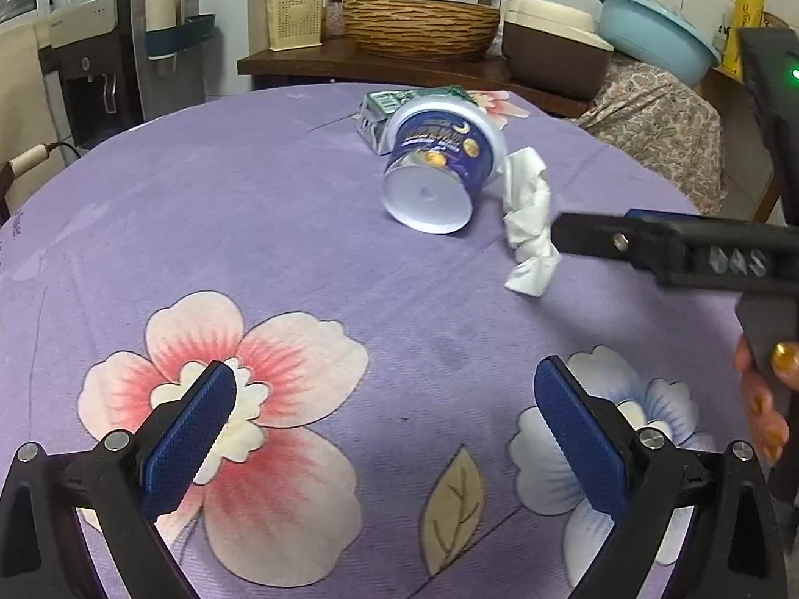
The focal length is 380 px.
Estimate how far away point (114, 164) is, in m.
0.305
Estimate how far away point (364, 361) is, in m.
0.183
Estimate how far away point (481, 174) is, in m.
0.234
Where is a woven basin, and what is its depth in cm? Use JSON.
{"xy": [399, 26], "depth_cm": 66.8}
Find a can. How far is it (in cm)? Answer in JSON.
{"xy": [446, 147], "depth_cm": 22.5}
